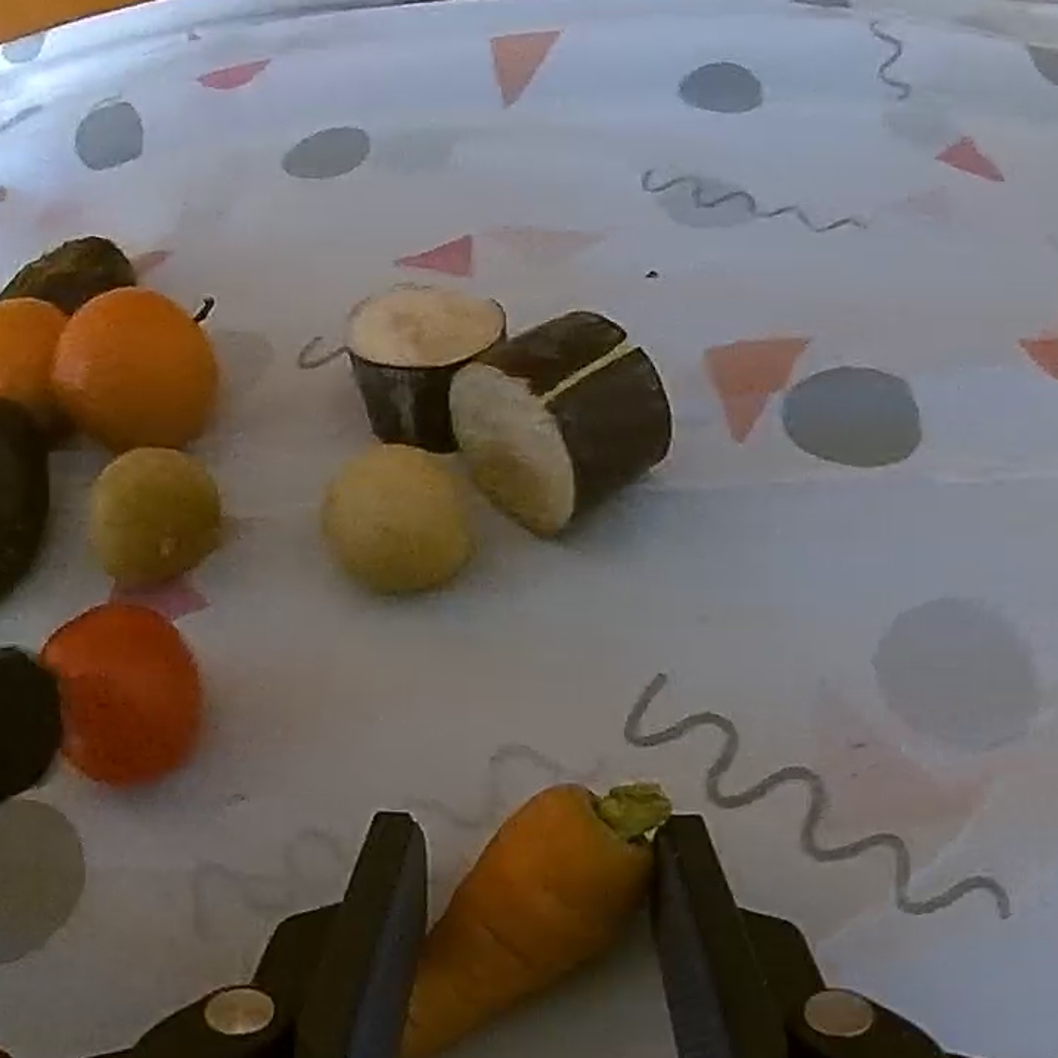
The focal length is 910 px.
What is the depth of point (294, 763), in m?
0.14
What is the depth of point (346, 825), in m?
0.14
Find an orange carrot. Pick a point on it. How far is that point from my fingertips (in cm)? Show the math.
Where the fingertips would meet: pixel (543, 845), depth ~ 12.9 cm
Orange carrot: pixel (543, 920), depth ~ 11.0 cm
Ahead = object depth - fingertip depth = 11.0 - 12.9 = -1.9 cm
Right of the fingertips ~ 0.0 cm
Down from the fingertips ~ 0.4 cm
Distance = sqrt(ahead**2 + right**2 + down**2) = sqrt((-1.9)**2 + 0.0**2 + 0.4**2) = 1.9 cm
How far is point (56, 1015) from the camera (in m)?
0.12
